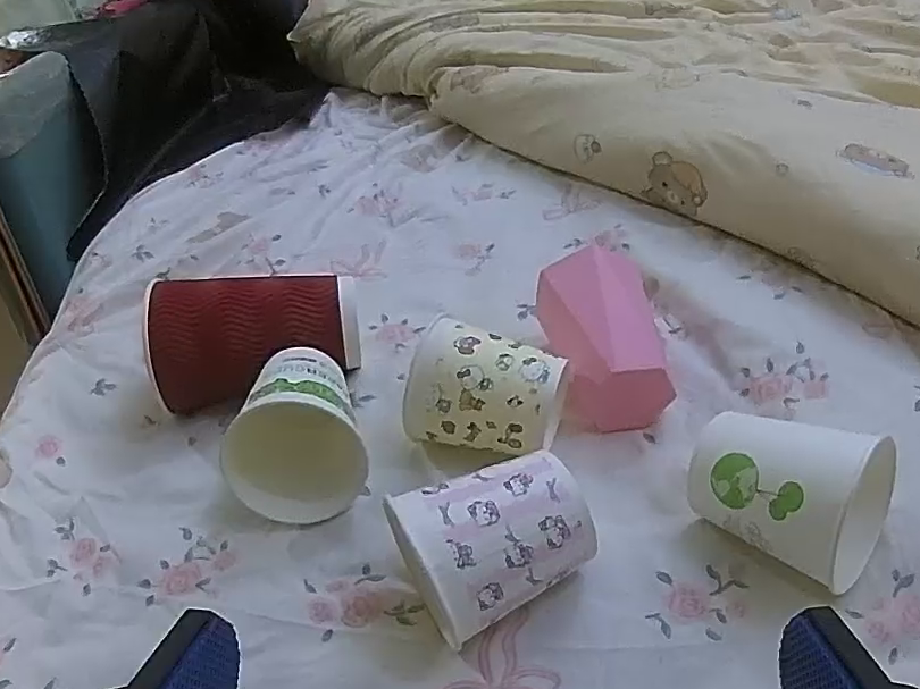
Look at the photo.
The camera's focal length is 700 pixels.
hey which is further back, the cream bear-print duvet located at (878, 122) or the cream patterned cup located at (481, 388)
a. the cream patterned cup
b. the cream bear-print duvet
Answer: b.
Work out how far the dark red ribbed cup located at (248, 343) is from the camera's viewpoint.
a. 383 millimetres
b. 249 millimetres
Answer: a.
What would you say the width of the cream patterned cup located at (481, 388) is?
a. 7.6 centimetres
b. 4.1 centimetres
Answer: a.
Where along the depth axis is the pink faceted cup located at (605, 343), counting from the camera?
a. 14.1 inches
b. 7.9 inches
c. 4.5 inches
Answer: a.
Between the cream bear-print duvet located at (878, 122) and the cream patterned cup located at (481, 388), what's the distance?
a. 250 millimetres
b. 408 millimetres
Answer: b.
